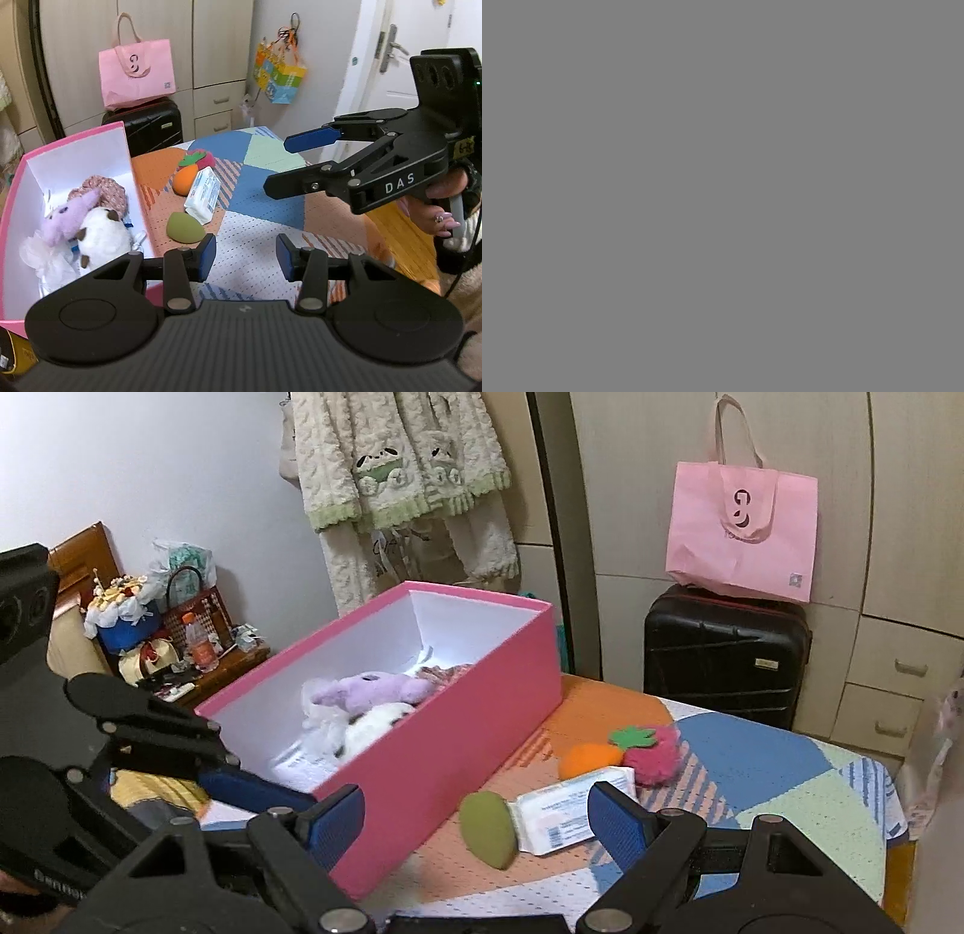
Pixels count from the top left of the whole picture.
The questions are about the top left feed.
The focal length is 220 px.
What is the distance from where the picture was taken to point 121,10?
2.023 ft

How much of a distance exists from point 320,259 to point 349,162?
0.064 metres

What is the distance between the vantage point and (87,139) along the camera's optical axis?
0.990 feet

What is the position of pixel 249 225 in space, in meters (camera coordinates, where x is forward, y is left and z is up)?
(0.337, -0.010, -0.059)

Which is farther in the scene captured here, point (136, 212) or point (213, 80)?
point (213, 80)

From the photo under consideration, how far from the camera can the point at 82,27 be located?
22.17 inches

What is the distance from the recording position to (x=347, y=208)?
0.380m

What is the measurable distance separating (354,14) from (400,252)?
4.148 ft

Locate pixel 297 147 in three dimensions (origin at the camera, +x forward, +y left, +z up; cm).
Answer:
(22.8, -5.6, 4.0)

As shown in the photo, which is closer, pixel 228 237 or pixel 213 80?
pixel 228 237

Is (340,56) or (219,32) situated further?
(219,32)

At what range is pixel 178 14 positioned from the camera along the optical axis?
77.5cm

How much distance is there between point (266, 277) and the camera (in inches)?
10.93

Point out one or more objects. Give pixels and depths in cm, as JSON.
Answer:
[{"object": "red strawberry plush", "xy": [199, 158], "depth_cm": 38.0}, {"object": "pink box", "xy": [75, 139], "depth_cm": 28.8}, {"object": "orange sponge", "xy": [183, 180], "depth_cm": 34.9}, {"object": "purple plush", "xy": [72, 211], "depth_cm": 21.9}, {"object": "pink bag", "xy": [137, 72], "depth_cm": 76.5}, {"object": "door", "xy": [400, 61], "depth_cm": 70.0}]

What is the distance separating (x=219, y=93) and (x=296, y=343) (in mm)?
1307

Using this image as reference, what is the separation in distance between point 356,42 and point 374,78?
188mm

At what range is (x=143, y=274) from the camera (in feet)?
0.298

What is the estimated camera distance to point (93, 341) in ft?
0.116
